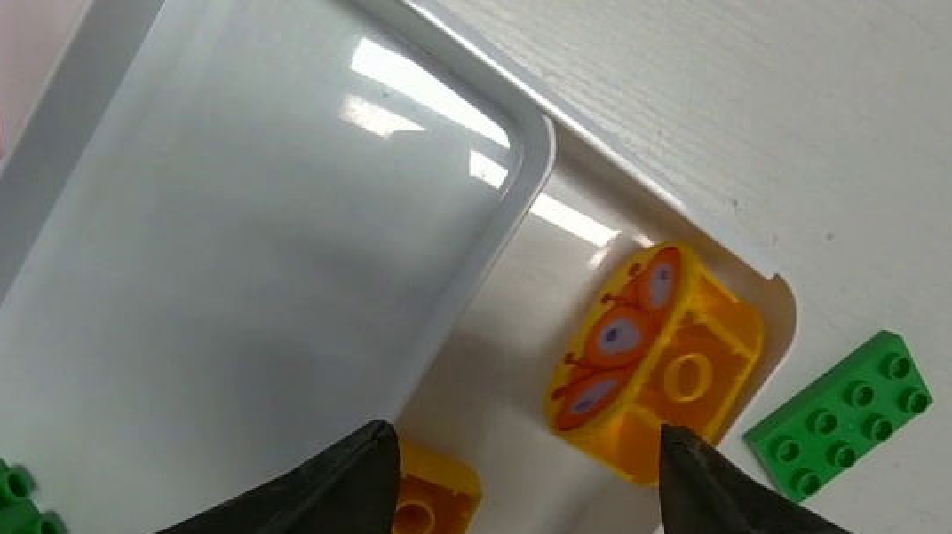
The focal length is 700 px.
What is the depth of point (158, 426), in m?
0.202
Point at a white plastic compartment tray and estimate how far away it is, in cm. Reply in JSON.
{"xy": [199, 323], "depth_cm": 19.7}
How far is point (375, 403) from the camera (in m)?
0.212
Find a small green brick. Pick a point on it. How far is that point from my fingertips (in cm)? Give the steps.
Where the fingertips would meet: at (526, 440), depth: about 14.9 cm
Small green brick: at (874, 391), depth: about 23.7 cm
Ahead = object depth - fingertip depth = 23.7 - 14.9 = 8.8 cm
Right of the fingertips: about 11.6 cm
Down from the fingertips: about -0.7 cm
Distance = sqrt(ahead^2 + right^2 + down^2) = sqrt(8.8^2 + 11.6^2 + (-0.7)^2) = 14.6 cm
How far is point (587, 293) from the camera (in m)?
0.219
